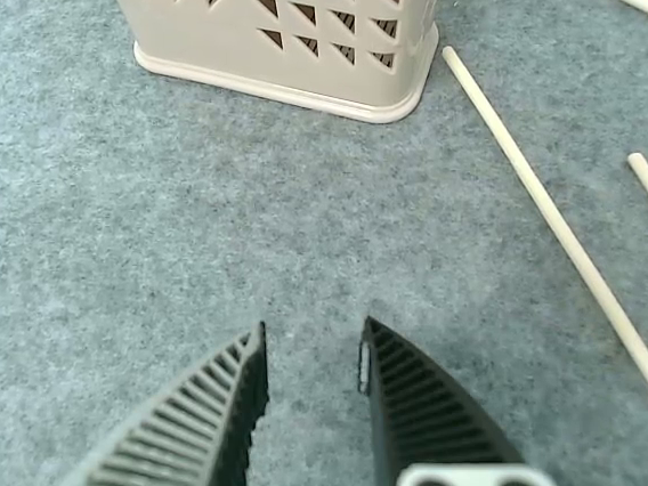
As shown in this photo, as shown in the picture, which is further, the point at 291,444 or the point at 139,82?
the point at 139,82

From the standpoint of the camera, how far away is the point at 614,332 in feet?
0.611

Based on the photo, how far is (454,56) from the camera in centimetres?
24.3

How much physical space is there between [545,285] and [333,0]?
0.132 meters

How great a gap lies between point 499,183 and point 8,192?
0.215 metres

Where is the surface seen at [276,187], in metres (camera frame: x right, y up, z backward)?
(-0.021, 0.024, -0.224)

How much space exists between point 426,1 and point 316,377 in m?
0.143

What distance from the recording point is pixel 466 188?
0.709ft

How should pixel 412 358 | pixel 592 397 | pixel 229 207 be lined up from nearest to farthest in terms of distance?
pixel 412 358 → pixel 592 397 → pixel 229 207

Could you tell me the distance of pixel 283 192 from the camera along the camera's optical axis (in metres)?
0.222

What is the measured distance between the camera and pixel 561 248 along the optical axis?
20.1 centimetres

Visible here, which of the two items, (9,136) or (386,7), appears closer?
(386,7)

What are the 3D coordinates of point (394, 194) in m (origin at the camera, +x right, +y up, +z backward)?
(0.030, 0.020, -0.217)

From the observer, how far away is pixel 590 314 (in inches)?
7.48

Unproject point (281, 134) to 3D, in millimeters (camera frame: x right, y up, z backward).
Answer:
(-20, 50, -236)

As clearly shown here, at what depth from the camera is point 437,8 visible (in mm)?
257

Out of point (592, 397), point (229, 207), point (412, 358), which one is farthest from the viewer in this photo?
point (229, 207)

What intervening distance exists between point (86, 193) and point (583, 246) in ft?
0.688

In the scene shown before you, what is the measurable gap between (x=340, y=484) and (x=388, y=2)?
0.167 m

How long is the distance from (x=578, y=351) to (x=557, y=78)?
12.5 centimetres

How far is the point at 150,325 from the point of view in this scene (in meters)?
0.202

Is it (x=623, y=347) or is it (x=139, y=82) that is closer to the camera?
(x=623, y=347)

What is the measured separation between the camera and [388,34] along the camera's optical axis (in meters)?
0.199
